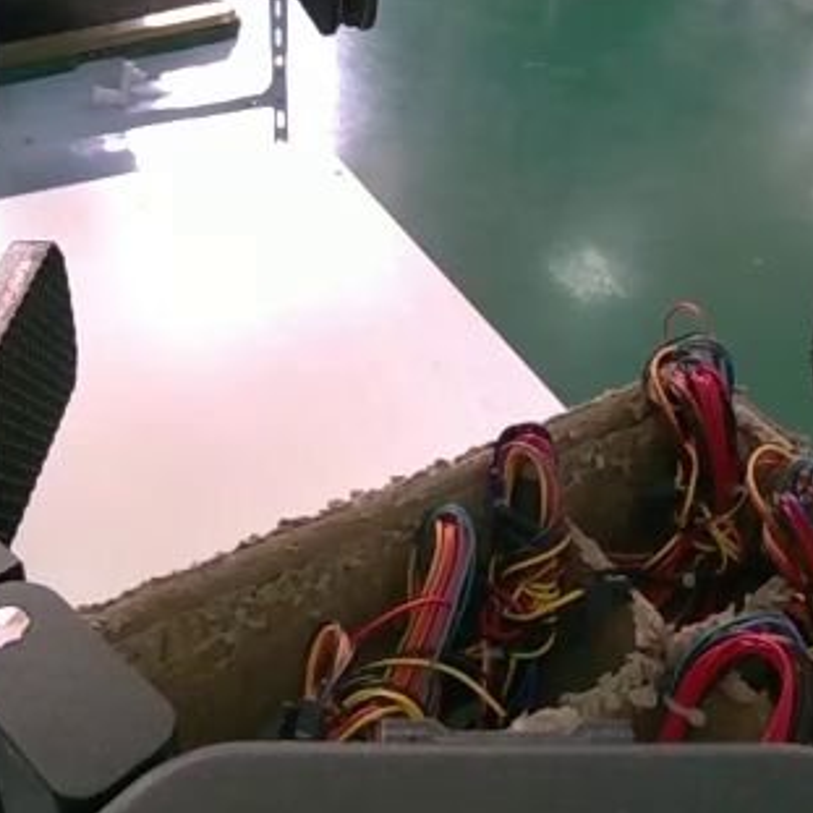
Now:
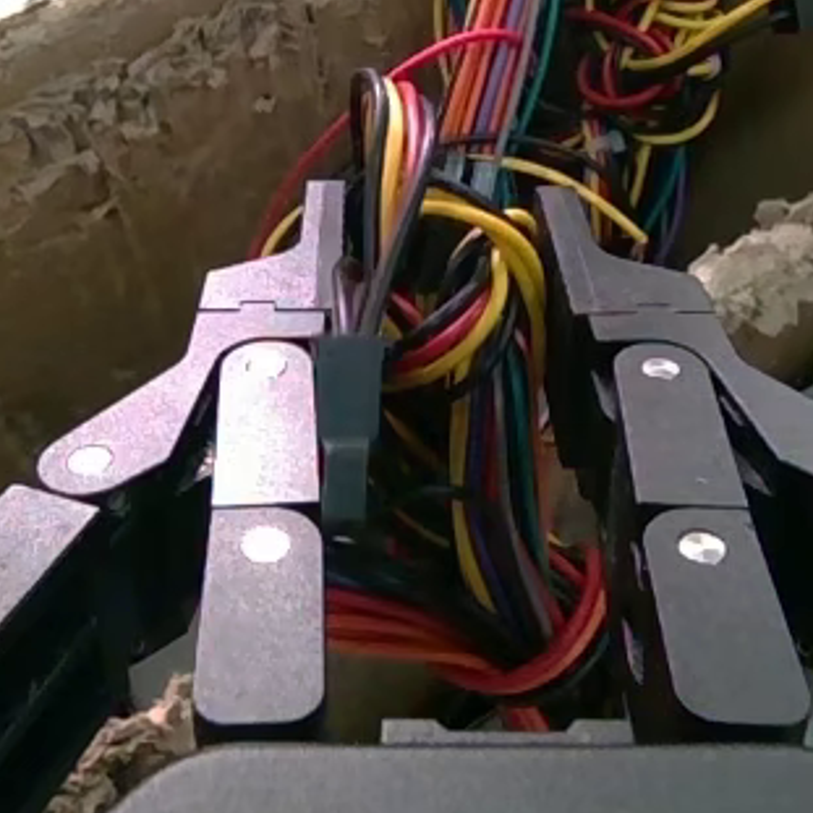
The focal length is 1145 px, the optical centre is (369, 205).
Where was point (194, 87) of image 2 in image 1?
[285, 603]
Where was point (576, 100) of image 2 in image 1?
[479, 630]
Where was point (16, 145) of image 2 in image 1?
[198, 627]
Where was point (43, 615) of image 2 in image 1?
on the gripper
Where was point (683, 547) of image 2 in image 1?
out of view
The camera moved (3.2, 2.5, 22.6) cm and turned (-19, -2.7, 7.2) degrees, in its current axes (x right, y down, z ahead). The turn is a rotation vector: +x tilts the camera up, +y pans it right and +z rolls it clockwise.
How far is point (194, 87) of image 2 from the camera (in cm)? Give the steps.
Match in image 1: (285, 603)
Lens distortion: small
Without the rotation = (285, 603) rotated by (19, 2.7, -7.2) degrees = (367, 212)
Disparity in x = 367 - 194 = 173 px
Pixels from centre = 367 - 369 = -2 px
Depth = (focal length · move right - pixels from centre · move ahead) / disparity = (1145 · 3.2 - (-2) · 22.6) / 173 = (3664 - (-45.2)) / 173 = 3709.2 / 173 = 21.4 cm
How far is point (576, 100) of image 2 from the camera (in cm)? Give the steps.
Match in image 1: (479, 630)
Lens distortion: small
Without the rotation = (479, 630) rotated by (19, 2.7, -7.2) degrees = (552, 215)
Disparity in y = 215 - 100 = 115 px
Pixels from centre = 215 - 205 = 10 px
Depth = (focal length · move down - pixels from centre · move ahead) / disparity = (1145 · 2.5 - 10 · 22.6) / 115 = (2862.5 - 226) / 115 = 2636.5 / 115 = 22.9 cm
